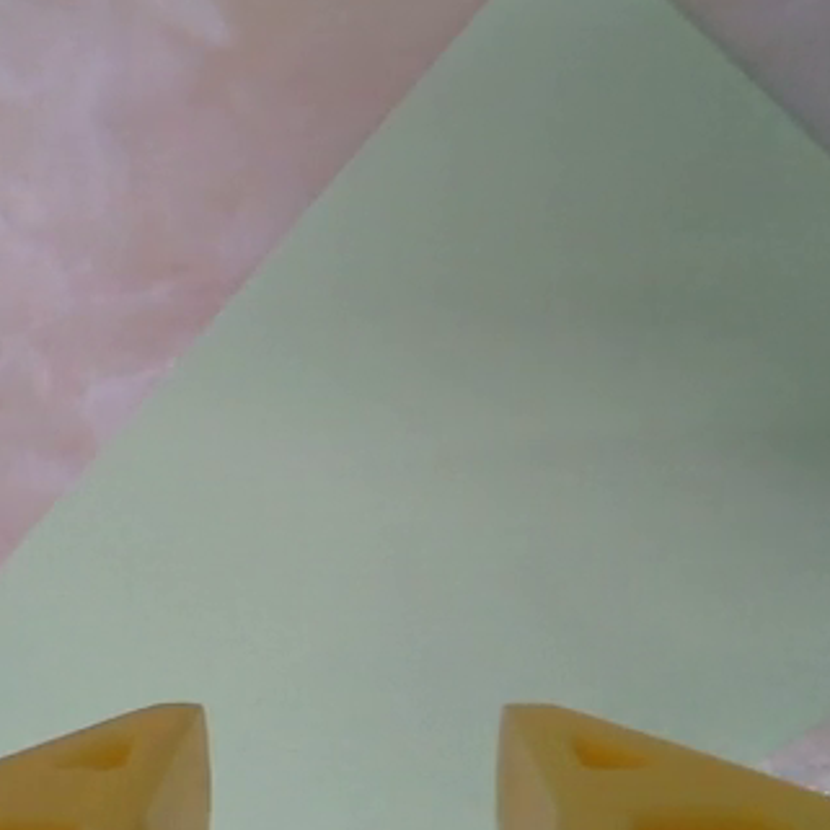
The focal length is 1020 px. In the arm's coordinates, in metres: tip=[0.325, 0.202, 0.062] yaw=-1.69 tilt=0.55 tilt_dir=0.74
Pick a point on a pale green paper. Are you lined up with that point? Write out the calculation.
Pale green paper: pixel (593, 409)
Going straight down, the gripper lands at: (518, 582)
Offset right in the picture ≈ 0.010 m
Offset up in the picture ≈ 0.025 m
Picture right, in the arm's axes = (cos(yaw), sin(yaw)) = (cos(-1.69), sin(-1.69)) = (-0.119, -0.993)
Picture up, in the arm's axes = (-sin(yaw), cos(yaw)) = (0.993, -0.119)
Move = offset right * picture right + offset up * picture up = 0.010 * (-0.119, -0.993) + 0.025 * (0.993, -0.119) = (0.024, -0.013) m
Target = tip + move = (0.325, 0.202) + (0.024, -0.013) = (0.349, 0.189) m
Length of the move = sqrt(0.024^2 + (-0.013)^2) = 0.027 m
Lined up (within 0.02 m)? 0.027 >= 0.02, so no
